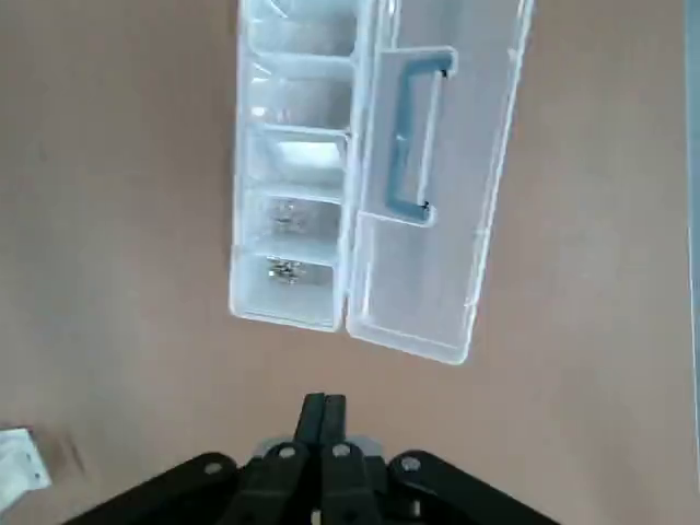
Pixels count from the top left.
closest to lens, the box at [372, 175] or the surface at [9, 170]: the box at [372, 175]
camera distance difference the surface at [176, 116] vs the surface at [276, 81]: 7.3 cm
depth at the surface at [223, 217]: 48.6 cm
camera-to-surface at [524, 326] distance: 45.6 cm
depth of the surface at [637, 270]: 42.1 cm
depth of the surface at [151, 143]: 47.8 cm
